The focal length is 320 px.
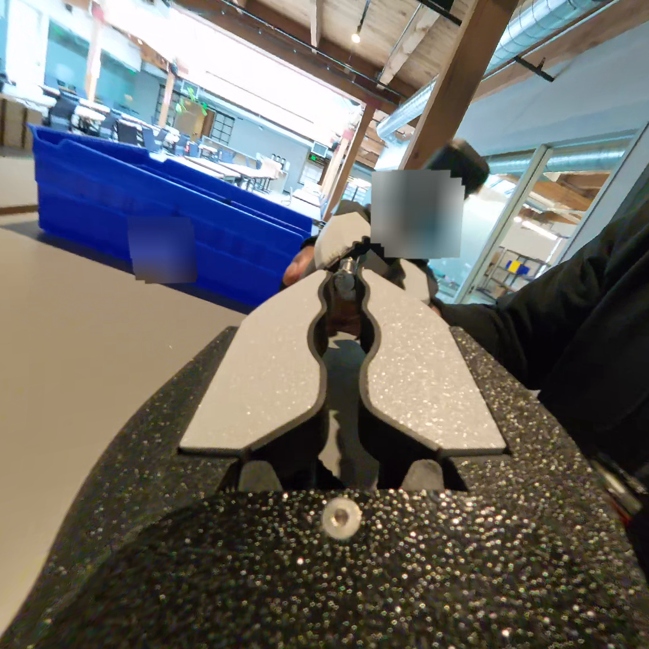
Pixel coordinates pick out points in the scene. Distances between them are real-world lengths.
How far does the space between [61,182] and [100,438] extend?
0.965 feet

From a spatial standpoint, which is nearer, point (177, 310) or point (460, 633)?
point (460, 633)

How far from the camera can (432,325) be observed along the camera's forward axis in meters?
0.096

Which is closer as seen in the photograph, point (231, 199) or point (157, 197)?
point (157, 197)

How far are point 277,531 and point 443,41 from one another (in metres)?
5.139

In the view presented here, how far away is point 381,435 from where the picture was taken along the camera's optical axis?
7.1 centimetres

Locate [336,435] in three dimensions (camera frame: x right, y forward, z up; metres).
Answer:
(0.011, 0.249, -0.082)

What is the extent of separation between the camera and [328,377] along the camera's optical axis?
318 millimetres

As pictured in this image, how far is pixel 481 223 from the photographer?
324.3 cm

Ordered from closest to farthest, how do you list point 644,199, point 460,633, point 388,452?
point 460,633 → point 388,452 → point 644,199

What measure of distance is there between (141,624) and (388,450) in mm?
47

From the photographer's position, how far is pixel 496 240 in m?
2.952

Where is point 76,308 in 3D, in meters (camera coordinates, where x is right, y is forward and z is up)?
(-0.195, 0.267, 0.015)

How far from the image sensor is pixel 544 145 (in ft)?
8.577

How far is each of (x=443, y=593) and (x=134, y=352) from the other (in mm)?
256

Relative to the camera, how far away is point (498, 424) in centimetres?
6.9

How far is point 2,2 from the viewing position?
4.617 m
